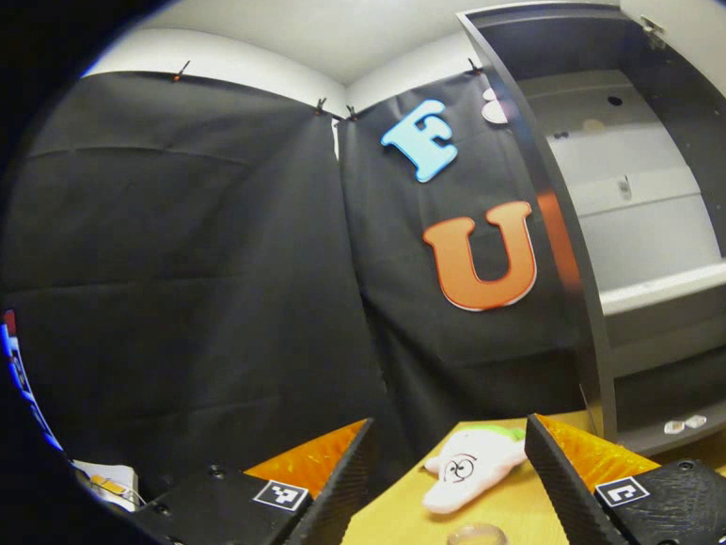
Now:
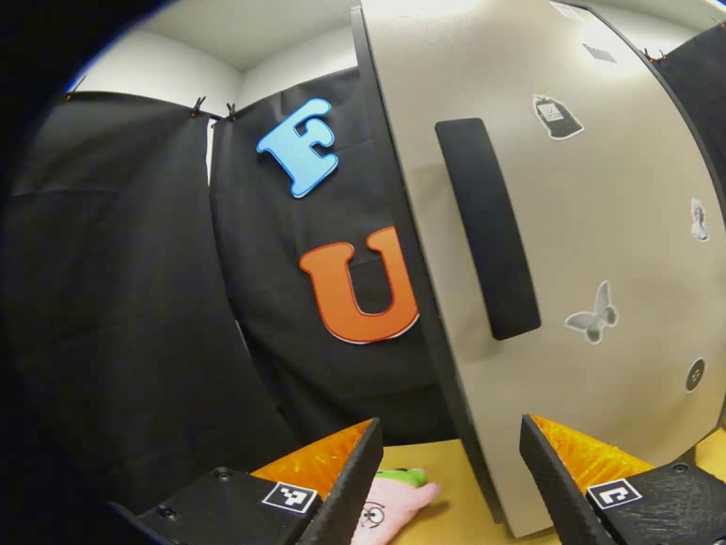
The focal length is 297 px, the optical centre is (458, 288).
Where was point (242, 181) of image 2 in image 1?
[369, 169]
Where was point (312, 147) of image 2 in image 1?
[433, 140]
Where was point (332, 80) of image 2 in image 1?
[442, 85]
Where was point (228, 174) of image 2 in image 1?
[355, 164]
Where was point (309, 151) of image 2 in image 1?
[430, 143]
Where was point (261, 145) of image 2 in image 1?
[385, 139]
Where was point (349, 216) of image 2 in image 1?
[470, 196]
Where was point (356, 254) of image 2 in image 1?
[476, 227]
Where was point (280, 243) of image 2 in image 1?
[406, 220]
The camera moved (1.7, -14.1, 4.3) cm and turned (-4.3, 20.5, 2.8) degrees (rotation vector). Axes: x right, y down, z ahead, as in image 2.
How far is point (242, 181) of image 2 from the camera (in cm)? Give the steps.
Match in image 1: (369, 169)
Lens distortion: too large to triangulate
Depth ~ 66.7 cm
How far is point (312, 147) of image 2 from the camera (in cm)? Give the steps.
Match in image 1: (433, 140)
Lens distortion: too large to triangulate
Depth ~ 69.3 cm
